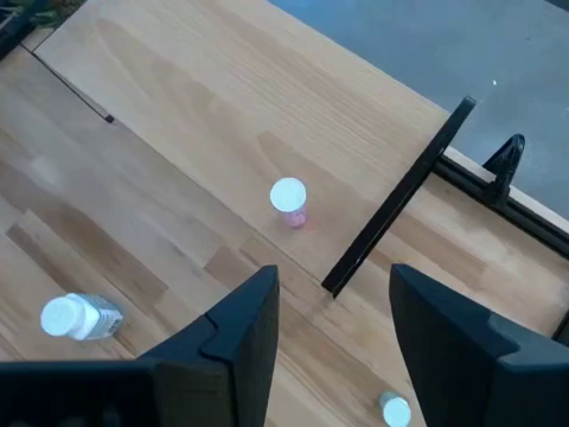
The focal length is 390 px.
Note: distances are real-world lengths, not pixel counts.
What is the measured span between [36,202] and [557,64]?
5.790 feet

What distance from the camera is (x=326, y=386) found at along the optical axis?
444mm

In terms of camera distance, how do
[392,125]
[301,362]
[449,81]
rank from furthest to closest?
[449,81]
[301,362]
[392,125]

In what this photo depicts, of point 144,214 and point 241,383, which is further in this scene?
point 144,214

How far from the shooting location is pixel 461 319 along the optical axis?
70mm

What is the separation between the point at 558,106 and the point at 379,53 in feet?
2.325

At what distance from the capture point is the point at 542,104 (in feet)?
4.598

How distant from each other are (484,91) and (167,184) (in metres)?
1.367

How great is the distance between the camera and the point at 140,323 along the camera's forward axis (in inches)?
19.00

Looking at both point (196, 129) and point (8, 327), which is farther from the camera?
point (8, 327)

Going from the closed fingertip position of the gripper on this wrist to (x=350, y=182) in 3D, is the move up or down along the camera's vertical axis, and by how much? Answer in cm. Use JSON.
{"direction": "up", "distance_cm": 4.7}

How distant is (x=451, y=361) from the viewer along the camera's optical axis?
7.0cm

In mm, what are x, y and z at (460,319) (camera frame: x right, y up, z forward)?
(33, -20, 70)

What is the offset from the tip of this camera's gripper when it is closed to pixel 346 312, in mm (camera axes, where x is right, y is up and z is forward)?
(60, -101, 355)

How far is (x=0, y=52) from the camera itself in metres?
0.610

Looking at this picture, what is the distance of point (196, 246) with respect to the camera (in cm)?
50.3

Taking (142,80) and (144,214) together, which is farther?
(144,214)

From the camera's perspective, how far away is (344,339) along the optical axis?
17.93 inches

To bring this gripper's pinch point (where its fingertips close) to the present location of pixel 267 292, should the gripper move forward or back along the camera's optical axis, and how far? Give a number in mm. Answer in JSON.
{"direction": "back", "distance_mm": 23}

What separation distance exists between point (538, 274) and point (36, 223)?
0.648 metres

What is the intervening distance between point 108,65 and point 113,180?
0.178 m

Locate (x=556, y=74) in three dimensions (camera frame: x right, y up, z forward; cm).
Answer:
(105.7, 54.2, 142.7)

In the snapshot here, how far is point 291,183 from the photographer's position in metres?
0.285

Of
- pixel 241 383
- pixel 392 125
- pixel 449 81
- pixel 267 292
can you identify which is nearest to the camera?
pixel 241 383

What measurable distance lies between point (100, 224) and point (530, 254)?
54.9 cm

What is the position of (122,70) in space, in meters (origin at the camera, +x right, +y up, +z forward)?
(-0.167, 0.148, 0.405)

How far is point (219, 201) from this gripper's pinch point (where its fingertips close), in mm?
257
